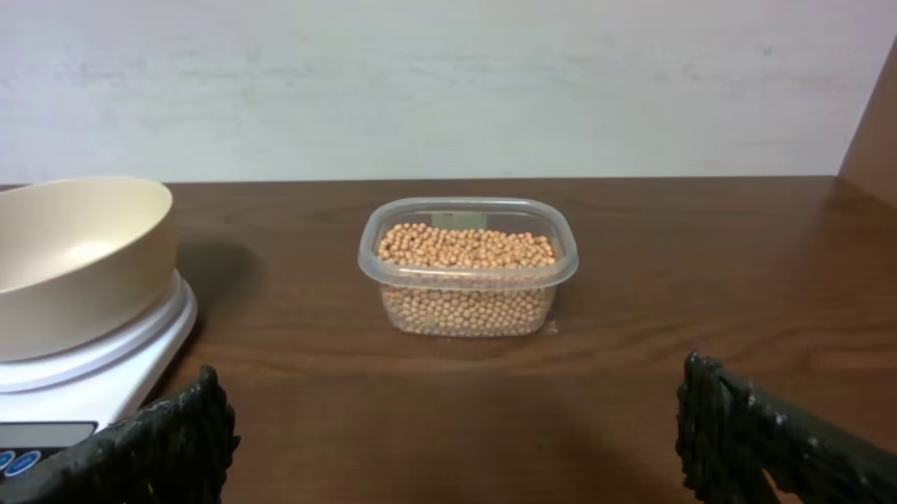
Along the approach direction, how far is the scale @ (73,389) past the fingertips, in cm?

14.5

Robot self-check: advance 14 centimetres in gripper direction; still short of the bowl @ (88,240)?

Yep.

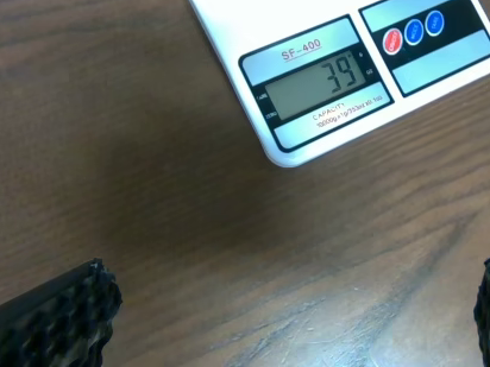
Along the approach direction, how far is the scale @ (349,29) past the fingertips, in cm?

14.7

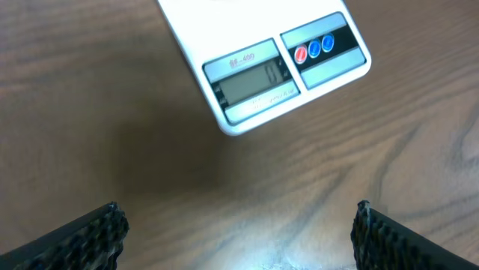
Along the approach direction, how far is the scale @ (275,51) past the fingertips, in cm?

14.4

